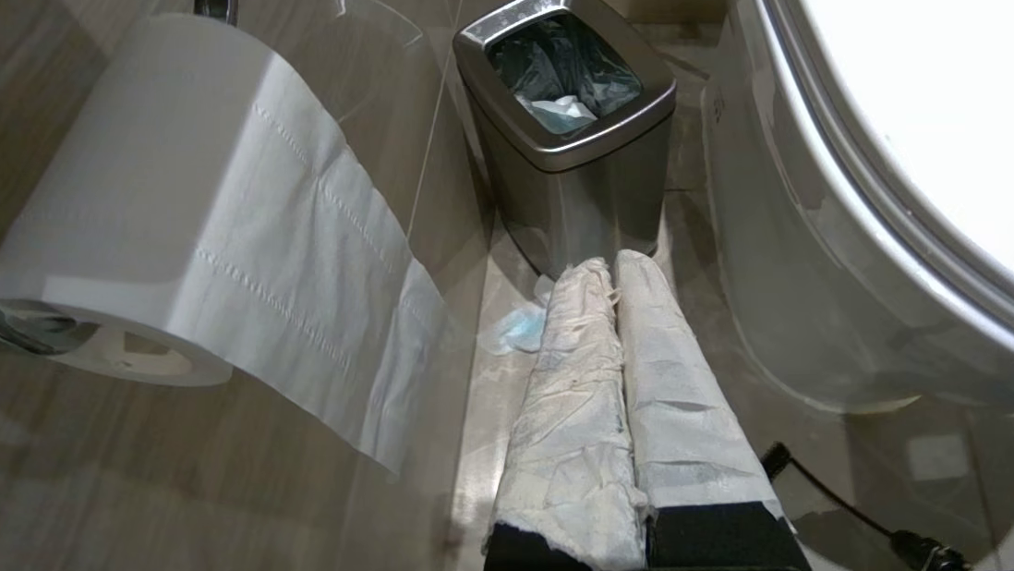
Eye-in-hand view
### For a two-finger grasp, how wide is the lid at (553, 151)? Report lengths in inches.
7.2in

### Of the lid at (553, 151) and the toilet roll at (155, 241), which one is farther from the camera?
The lid

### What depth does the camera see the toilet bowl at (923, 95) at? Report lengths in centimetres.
35.1cm

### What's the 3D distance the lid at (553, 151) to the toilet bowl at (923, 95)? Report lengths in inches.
12.5in

